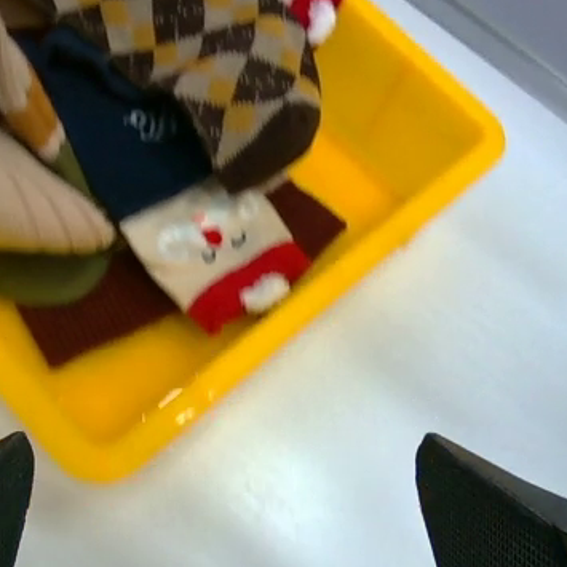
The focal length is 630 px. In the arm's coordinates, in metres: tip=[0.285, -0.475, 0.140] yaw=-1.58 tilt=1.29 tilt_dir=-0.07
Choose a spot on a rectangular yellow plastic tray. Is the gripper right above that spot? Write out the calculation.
Rectangular yellow plastic tray: at (404, 139)
Where the gripper would land: (175, 536)
Gap right in the picture ≈ 0.106 m
Gap up in the picture ≈ 0.191 m
Picture right, in the arm's axes = (cos(yaw), sin(yaw)) = (cos(-1.58), sin(-1.58)) = (-0.009, -1.000)
Picture up, in the arm's axes = (-sin(yaw), cos(yaw)) = (1.000, -0.009)
Move = gap right * picture right + gap up * picture up = 0.106 * (-0.009, -1.000) + 0.191 * (1.000, -0.009) = (0.190, -0.108) m
Goal = tip + move = (0.285, -0.475) + (0.190, -0.108) = (0.475, -0.583) m
Distance to move = sqrt(0.190^2 + (-0.108)^2) = 0.219 m
Lined up (within 0.02 m)? 0.219 >= 0.02, so no
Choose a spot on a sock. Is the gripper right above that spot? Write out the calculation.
Sock: at (221, 251)
Where the gripper would land: (175, 536)
Gap right in the picture ≈ 0.014 m
Gap up in the picture ≈ 0.119 m
Picture right, in the arm's axes = (cos(yaw), sin(yaw)) = (cos(-1.58), sin(-1.58)) = (-0.009, -1.000)
Picture up, in the arm's axes = (-sin(yaw), cos(yaw)) = (1.000, -0.009)
Move = gap right * picture right + gap up * picture up = 0.014 * (-0.009, -1.000) + 0.119 * (1.000, -0.009) = (0.119, -0.015) m
Goal = tip + move = (0.285, -0.475) + (0.119, -0.015) = (0.404, -0.490) m
Distance to move = sqrt(0.119^2 + (-0.015)^2) = 0.120 m
Lined up (within 0.02 m)? 0.120 >= 0.02, so no
